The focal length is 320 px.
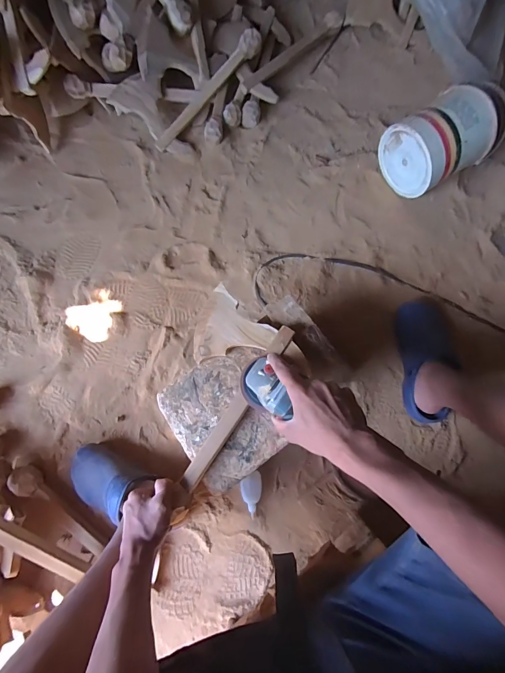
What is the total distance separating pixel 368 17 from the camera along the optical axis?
2.986 ft

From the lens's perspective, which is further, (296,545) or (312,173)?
(312,173)

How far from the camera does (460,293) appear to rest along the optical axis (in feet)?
2.64

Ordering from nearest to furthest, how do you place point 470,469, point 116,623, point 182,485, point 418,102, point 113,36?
point 116,623 < point 182,485 < point 470,469 < point 113,36 < point 418,102

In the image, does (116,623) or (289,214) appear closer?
(116,623)

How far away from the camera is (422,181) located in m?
0.77

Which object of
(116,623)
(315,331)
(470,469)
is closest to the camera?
(116,623)

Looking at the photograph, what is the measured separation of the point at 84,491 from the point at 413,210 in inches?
39.87

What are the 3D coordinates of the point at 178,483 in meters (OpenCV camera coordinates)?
(-0.120, 0.240, 0.528)

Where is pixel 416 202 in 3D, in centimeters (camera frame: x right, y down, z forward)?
(43.1, -35.3, 85.2)

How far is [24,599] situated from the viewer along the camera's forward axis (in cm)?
61.9

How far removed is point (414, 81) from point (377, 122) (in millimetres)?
176

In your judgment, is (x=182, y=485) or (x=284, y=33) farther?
(x=284, y=33)

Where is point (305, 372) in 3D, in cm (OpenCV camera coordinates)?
(9.3, 6.2, 56.6)

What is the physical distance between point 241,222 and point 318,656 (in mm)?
828

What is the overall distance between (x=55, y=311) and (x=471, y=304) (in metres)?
1.02

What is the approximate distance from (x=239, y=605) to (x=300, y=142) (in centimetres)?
111.8

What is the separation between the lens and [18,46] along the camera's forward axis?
0.71 meters

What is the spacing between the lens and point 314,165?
883 mm

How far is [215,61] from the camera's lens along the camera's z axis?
0.84 metres

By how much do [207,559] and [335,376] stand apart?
46.7cm

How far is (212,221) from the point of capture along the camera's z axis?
0.85 metres

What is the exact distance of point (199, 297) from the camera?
2.654 feet
